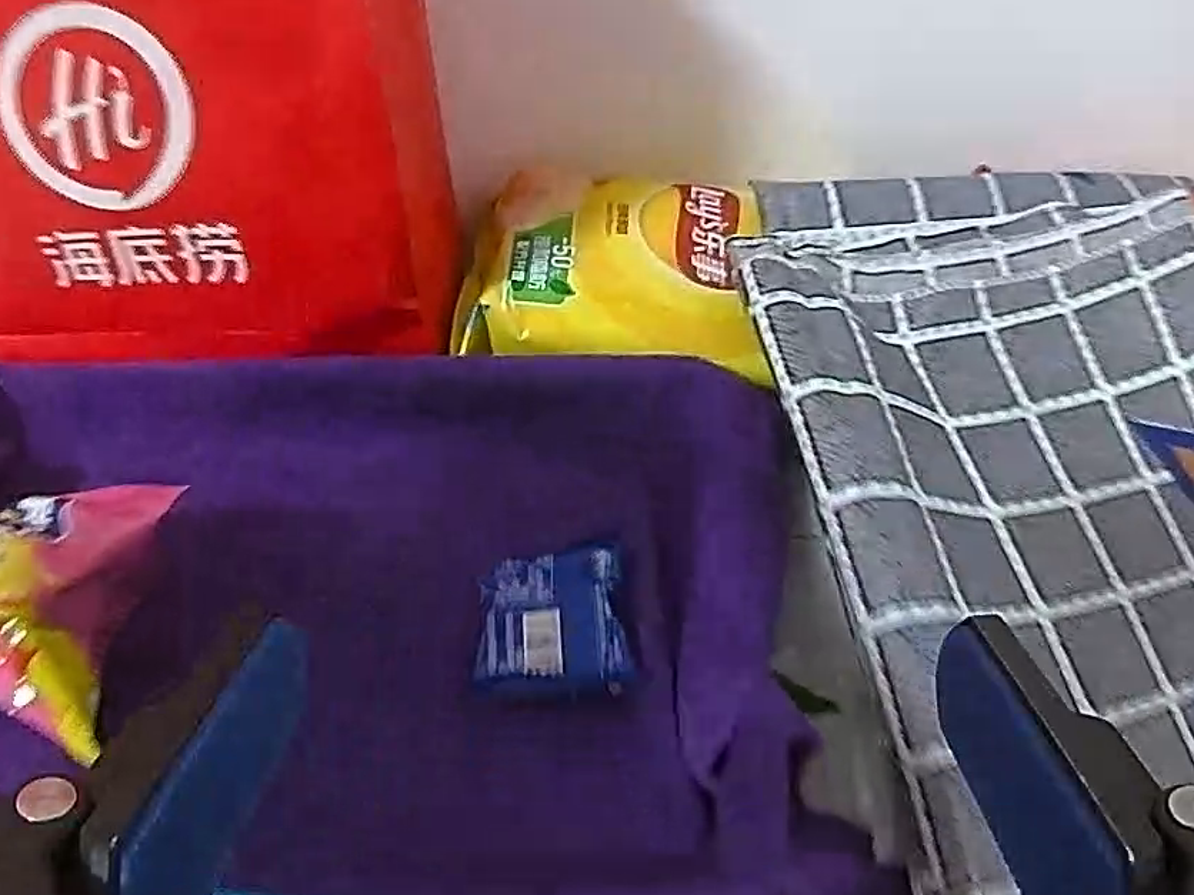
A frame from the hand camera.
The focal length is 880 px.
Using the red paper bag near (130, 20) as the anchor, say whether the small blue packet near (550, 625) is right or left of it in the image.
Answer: right
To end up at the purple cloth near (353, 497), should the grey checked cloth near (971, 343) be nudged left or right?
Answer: left
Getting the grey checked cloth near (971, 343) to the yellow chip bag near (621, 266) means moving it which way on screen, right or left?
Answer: left
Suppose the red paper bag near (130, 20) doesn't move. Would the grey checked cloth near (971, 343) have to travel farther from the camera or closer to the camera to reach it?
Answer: closer
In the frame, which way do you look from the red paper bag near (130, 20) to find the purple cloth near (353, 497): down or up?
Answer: down
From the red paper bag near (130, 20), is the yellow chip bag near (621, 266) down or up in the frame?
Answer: down
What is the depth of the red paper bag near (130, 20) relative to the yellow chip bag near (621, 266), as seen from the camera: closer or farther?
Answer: closer
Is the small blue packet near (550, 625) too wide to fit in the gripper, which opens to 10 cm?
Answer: no
